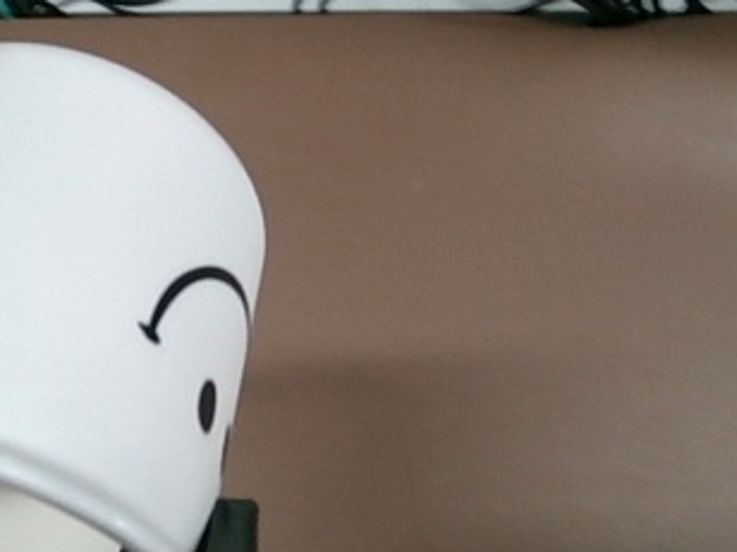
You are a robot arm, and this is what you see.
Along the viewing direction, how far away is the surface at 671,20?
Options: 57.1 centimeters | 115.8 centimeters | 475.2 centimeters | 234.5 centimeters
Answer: 57.1 centimeters
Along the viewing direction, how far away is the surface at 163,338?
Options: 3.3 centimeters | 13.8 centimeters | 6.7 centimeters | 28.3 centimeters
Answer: 13.8 centimeters
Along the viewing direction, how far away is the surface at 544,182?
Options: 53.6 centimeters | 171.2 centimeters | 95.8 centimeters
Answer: 53.6 centimeters
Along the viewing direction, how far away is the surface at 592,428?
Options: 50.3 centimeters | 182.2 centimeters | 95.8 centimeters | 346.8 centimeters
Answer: 50.3 centimeters
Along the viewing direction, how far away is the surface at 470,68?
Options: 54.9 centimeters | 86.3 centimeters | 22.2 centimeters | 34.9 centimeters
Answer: 54.9 centimeters
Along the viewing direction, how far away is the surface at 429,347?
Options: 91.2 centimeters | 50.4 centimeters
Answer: 50.4 centimeters
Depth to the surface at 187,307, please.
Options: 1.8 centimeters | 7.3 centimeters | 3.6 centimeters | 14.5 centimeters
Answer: 14.5 centimeters
